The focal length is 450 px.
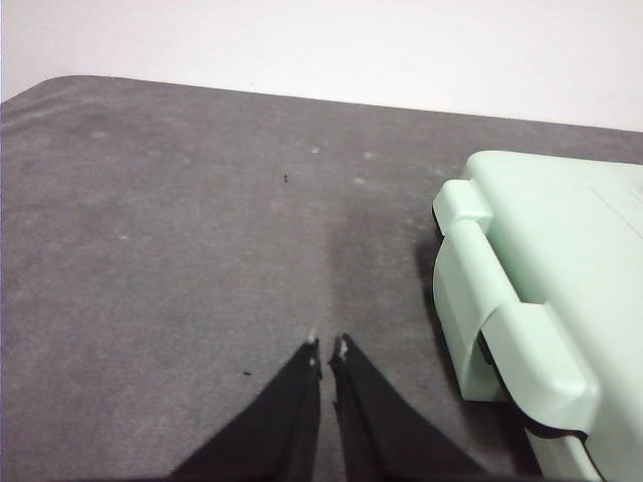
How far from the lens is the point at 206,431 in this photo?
0.22 meters

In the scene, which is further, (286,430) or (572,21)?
(572,21)

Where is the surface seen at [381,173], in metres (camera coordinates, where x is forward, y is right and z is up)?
(0.489, 0.056, 0.073)

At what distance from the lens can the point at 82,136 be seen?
0.48 meters

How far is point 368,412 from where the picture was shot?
0.269 ft

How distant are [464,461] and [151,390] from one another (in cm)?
20.9

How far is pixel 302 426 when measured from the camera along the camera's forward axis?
89 mm

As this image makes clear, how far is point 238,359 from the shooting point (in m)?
0.26

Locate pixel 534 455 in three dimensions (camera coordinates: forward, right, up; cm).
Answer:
(20.8, 9.3, -9.7)

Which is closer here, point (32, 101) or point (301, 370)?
point (301, 370)

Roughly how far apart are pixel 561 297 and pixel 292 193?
276 mm

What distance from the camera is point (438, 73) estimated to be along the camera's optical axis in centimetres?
65.8

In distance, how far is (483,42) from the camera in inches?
25.00

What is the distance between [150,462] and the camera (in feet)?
0.68

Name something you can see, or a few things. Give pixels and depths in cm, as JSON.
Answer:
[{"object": "dark grey table", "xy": [181, 231], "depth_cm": 35.8}]

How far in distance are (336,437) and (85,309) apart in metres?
0.17

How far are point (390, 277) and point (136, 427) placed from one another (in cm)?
19.2

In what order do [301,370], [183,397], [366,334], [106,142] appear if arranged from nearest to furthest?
[301,370] → [183,397] → [366,334] → [106,142]
